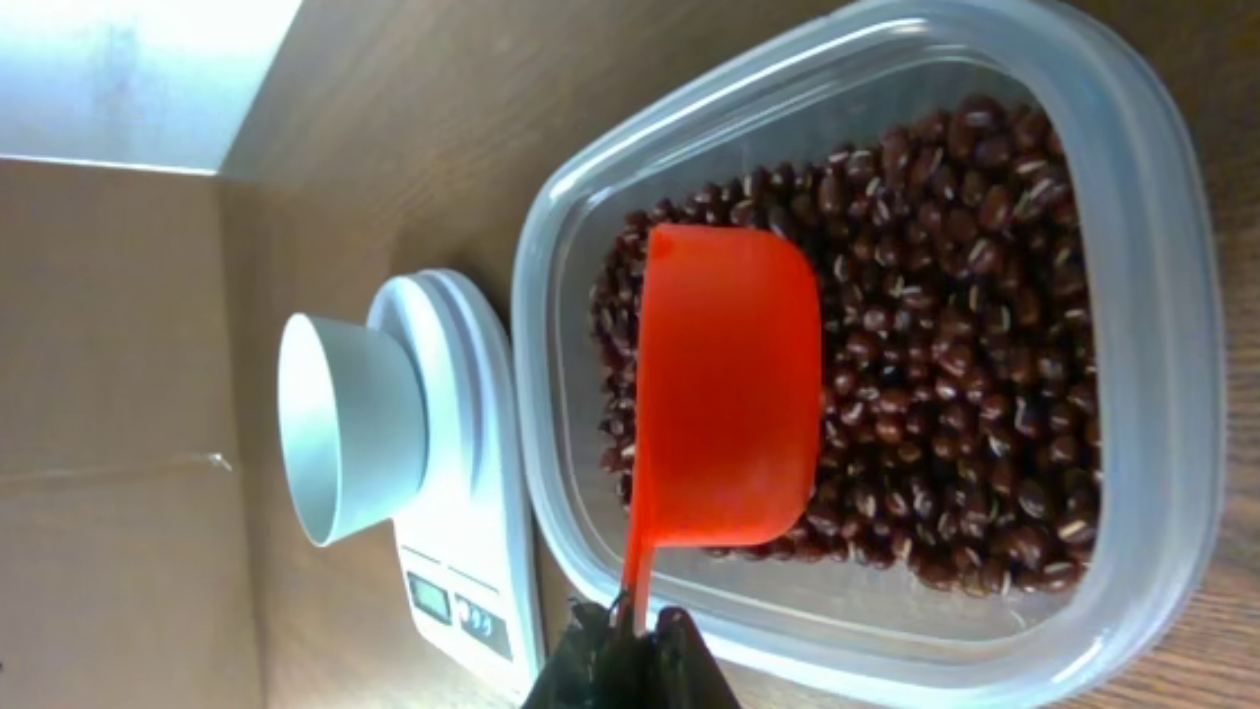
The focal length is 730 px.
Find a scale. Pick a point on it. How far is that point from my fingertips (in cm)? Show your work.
Where the fingertips would meet: at (642, 643), depth ≈ 9.5 cm
Scale: at (462, 525), depth ≈ 37.5 cm
Forward = object depth − fingertip depth = 37.5 − 9.5 = 28.0 cm
Right of the fingertips ≈ -9.3 cm
Down from the fingertips ≈ 4.2 cm
Distance = √(forward² + right² + down²) = √(28.0² + (-9.3)² + 4.2²) = 29.8 cm
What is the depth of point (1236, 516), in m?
0.14
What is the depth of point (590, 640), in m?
0.08
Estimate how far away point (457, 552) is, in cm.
39.0
